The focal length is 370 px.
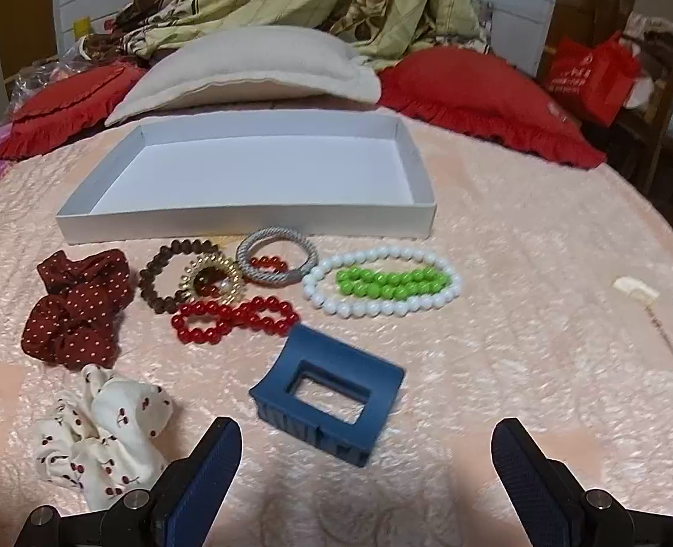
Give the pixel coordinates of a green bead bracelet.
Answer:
(388, 284)

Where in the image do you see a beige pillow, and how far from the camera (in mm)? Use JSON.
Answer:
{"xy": [250, 69], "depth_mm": 467}

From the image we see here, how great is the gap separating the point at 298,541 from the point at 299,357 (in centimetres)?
9.1

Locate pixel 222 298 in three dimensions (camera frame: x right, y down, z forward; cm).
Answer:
(-7.5, 1.5, 23.2)

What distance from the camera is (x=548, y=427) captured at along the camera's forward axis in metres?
0.18

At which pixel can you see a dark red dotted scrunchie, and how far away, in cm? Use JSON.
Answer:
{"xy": [77, 308], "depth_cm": 19.5}

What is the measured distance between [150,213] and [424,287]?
21.6 cm

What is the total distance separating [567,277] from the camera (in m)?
0.28

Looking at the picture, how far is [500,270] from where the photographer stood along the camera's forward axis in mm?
274

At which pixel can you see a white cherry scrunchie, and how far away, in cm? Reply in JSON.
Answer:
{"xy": [101, 433], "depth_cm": 13.2}

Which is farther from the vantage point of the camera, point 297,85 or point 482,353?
point 297,85

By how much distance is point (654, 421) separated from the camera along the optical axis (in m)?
0.17

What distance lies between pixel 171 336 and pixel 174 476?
0.513 feet

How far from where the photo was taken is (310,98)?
0.54 metres

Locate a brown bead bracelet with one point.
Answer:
(161,278)

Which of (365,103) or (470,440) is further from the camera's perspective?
(365,103)

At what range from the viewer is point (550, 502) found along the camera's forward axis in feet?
0.20

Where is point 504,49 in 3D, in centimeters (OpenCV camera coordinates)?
(56.5, -82.3, 103.6)

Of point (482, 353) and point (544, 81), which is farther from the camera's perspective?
point (544, 81)

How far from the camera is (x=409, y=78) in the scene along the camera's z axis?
0.54 meters

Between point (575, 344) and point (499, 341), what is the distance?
6.6 cm

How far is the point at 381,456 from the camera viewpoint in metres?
0.17

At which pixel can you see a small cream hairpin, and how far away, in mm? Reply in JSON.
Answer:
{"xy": [639, 296], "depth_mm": 267}
